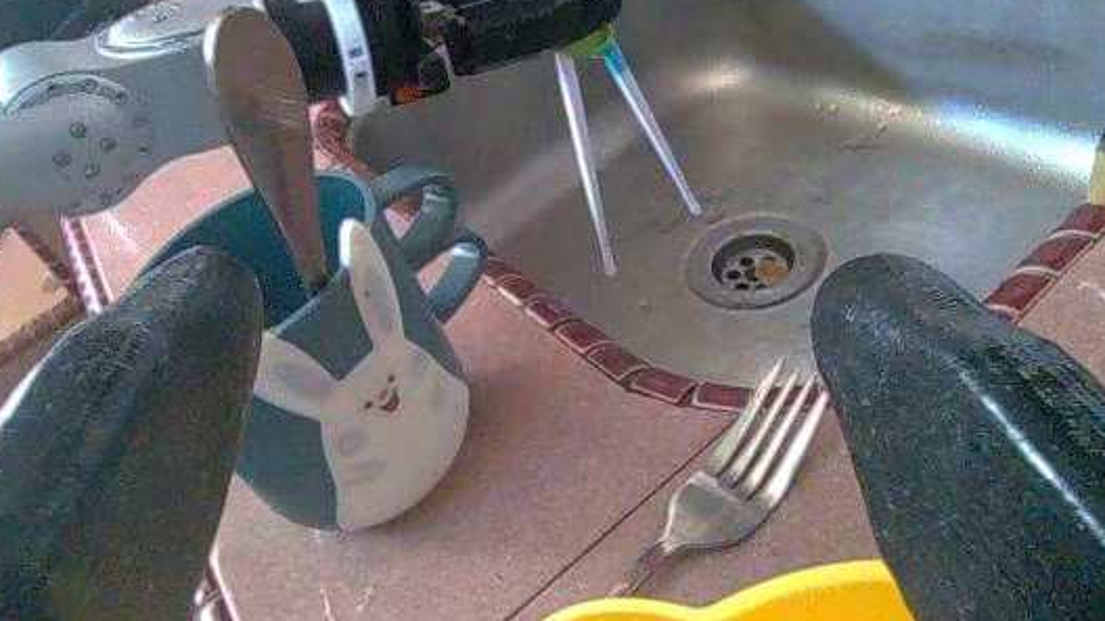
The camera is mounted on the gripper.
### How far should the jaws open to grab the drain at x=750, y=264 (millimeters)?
83 millimeters.

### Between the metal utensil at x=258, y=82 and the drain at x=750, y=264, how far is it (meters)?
0.422 meters.

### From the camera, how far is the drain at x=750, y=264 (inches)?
20.9 inches.

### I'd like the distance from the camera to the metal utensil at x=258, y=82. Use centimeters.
16.7 centimeters.

